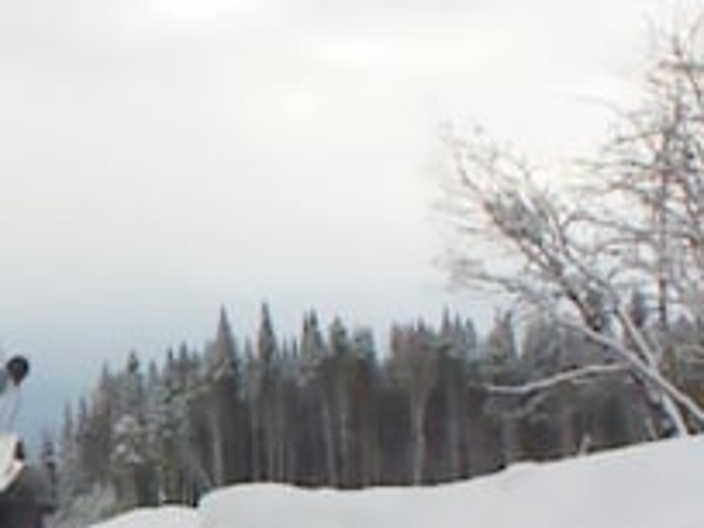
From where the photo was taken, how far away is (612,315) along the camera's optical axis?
61.3ft

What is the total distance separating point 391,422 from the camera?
221 ft

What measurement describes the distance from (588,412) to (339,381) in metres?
15.0

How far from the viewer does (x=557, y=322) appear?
18704 mm

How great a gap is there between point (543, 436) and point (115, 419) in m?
21.1

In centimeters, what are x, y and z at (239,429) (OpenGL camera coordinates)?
(-553, -816, -6891)

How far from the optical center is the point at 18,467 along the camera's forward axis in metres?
6.52

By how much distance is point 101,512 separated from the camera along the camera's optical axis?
63.2 m

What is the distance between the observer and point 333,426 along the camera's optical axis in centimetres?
6698

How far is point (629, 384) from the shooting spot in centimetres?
1980

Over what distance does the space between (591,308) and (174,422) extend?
48619 millimetres

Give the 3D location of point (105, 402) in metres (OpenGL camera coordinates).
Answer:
(-13.11, -7.35, -74.03)

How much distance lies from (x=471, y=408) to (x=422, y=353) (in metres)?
3.58

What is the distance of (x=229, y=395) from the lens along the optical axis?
6912cm

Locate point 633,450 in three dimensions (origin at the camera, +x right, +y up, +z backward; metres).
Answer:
(2.17, -1.45, -11.14)

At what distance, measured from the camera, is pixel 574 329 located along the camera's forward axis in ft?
61.2
